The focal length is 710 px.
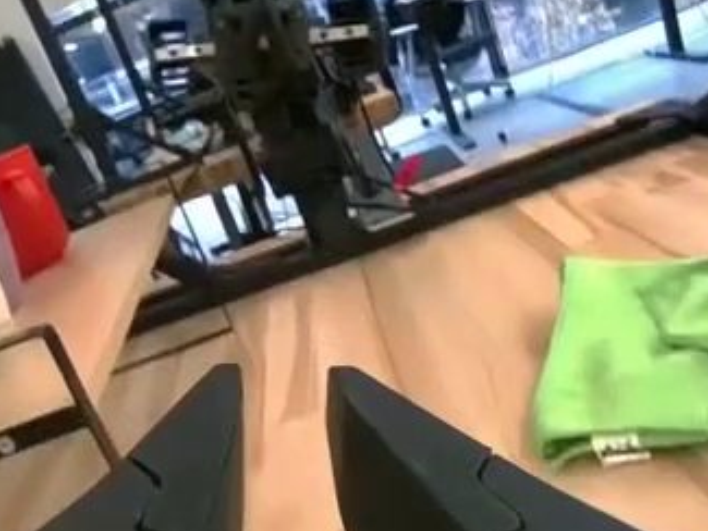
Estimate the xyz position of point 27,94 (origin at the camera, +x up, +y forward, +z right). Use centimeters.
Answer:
(92.2, 358.0, -174.5)

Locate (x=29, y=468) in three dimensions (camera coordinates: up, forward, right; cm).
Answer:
(-17.1, 55.5, -27.0)

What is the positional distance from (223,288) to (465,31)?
186.68 inches

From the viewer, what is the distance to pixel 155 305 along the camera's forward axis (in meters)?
0.772

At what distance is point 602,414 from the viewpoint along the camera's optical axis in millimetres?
382

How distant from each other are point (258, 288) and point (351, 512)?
67.7cm

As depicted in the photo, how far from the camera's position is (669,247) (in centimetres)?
55.8

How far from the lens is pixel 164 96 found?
0.569m

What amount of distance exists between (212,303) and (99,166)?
1530 mm

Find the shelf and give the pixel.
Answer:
(11, 355)

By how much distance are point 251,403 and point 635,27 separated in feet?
17.418

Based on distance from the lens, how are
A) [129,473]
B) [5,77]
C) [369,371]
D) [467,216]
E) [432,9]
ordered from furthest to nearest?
[432,9], [5,77], [467,216], [369,371], [129,473]

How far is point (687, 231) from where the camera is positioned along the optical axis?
0.571 m

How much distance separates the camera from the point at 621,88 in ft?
15.424

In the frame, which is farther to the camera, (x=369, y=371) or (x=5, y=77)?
(x=5, y=77)

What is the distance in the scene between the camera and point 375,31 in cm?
60.0

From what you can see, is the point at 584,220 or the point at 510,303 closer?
the point at 510,303

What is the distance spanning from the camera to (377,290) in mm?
665
